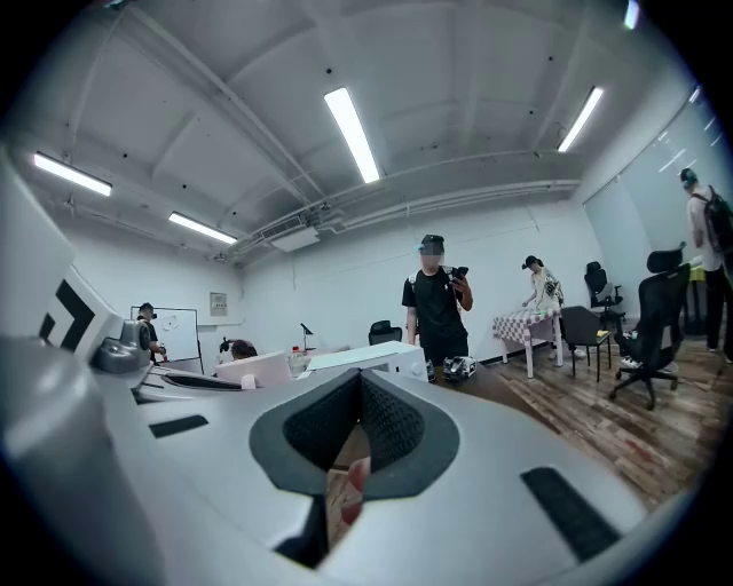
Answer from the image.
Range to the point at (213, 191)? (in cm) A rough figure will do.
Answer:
about 204 centimeters
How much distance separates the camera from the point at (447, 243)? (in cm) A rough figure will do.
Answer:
about 279 centimeters
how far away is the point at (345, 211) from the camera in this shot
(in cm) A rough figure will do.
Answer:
about 307 centimeters
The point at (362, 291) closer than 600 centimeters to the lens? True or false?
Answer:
true
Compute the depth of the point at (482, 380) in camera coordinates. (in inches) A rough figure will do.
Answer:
about 27 inches
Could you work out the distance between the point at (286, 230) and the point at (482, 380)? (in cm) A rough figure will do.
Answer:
about 320 centimeters
